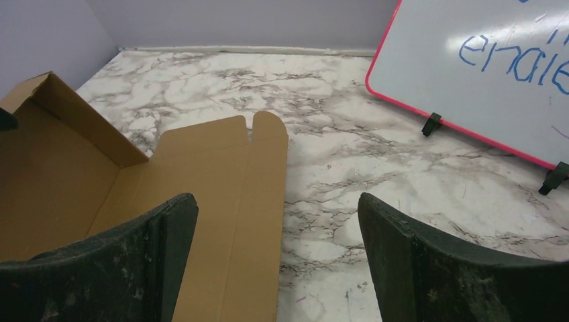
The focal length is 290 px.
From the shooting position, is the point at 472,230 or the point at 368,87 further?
the point at 368,87

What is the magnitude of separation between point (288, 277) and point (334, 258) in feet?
0.191

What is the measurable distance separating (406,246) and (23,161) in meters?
0.436

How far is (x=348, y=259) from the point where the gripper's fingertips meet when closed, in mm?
224

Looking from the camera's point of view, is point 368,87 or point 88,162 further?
point 368,87

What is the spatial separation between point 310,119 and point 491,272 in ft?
1.491

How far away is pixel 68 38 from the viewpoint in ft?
2.336

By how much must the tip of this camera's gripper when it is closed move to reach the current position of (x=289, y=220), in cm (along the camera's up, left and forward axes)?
(-5.7, -0.9, 23.3)

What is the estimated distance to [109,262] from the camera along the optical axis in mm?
77

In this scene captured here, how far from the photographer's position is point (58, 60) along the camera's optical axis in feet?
2.287

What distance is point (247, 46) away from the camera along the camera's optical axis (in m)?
0.684

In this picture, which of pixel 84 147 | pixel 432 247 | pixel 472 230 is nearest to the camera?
pixel 432 247

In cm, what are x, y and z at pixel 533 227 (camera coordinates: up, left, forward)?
(-7.3, -27.9, 32.5)

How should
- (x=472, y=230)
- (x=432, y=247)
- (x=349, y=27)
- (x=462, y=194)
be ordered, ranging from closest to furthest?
(x=432, y=247), (x=472, y=230), (x=462, y=194), (x=349, y=27)

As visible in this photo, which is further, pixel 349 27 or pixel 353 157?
pixel 349 27

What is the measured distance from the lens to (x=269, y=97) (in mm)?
551

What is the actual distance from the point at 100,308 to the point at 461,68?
0.459m

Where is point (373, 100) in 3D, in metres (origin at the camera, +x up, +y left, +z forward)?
(0.106, -0.149, 0.498)

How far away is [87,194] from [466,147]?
0.543 meters

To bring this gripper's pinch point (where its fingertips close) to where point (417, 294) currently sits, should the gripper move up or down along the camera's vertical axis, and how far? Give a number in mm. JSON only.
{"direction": "down", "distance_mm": 18}

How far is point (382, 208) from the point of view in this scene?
11.6cm

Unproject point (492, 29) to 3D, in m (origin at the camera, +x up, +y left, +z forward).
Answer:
(0.171, -0.263, 0.367)

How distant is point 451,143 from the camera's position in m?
0.416

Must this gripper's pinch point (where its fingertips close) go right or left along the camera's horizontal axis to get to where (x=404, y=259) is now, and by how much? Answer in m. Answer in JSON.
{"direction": "right", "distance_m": 0.042}

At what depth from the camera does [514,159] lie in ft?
1.252

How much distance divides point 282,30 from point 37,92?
461 millimetres

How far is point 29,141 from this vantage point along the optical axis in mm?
354
